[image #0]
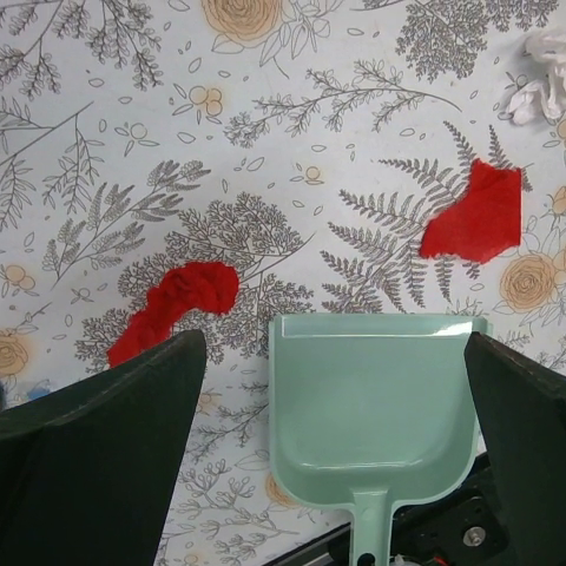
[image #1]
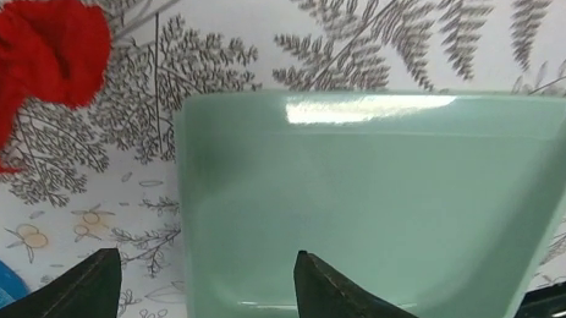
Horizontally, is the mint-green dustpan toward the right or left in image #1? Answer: Right
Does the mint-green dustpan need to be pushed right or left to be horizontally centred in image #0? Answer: Left
